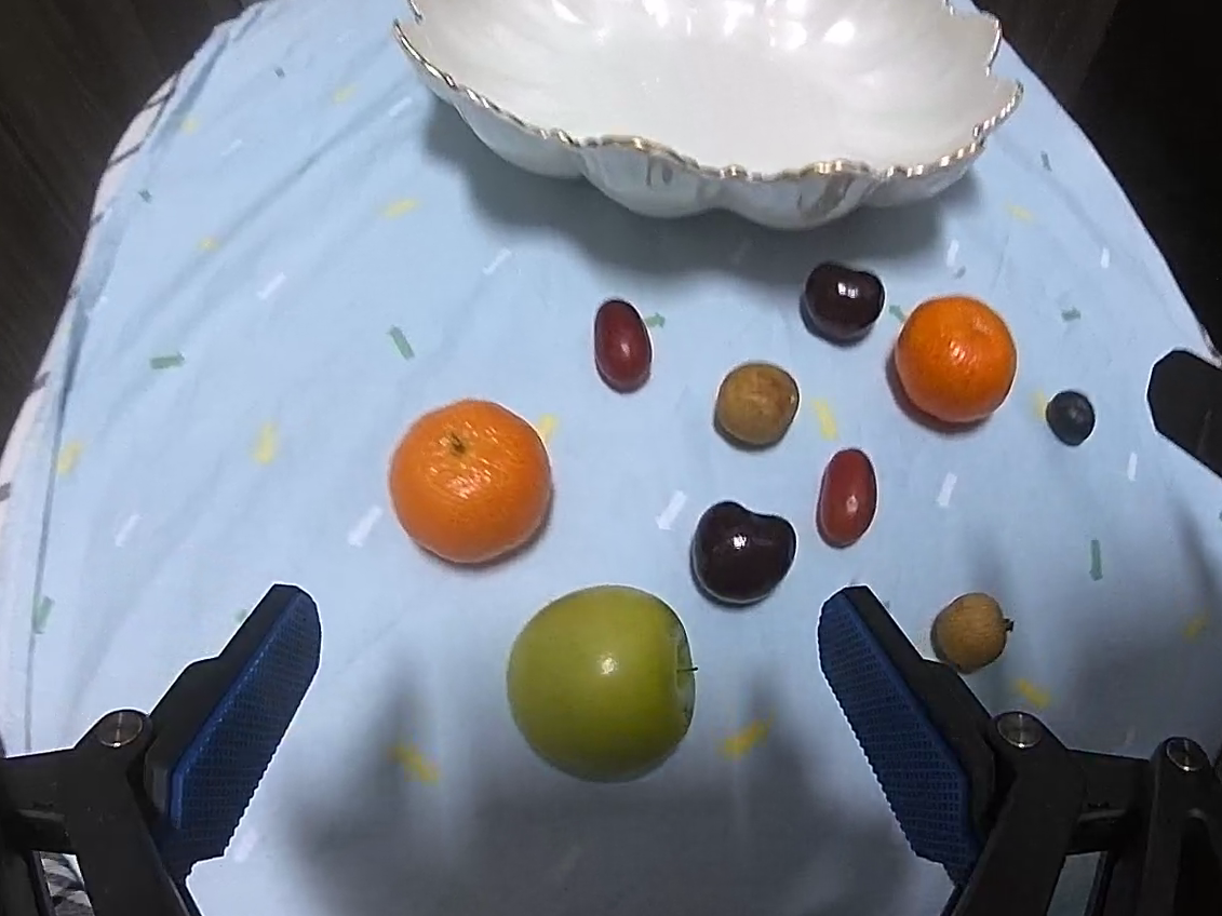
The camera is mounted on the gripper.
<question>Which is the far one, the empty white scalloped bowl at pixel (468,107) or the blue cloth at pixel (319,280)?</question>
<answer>The blue cloth.</answer>
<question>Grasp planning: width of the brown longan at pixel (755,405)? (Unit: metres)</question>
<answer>0.026 m.</answer>
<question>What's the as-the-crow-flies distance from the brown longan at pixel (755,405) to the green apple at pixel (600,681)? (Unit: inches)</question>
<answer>3.9 in.</answer>
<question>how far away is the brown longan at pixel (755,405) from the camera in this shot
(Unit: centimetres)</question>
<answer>19.8 cm.</answer>
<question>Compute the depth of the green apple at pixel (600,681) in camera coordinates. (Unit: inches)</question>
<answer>5.6 in.</answer>
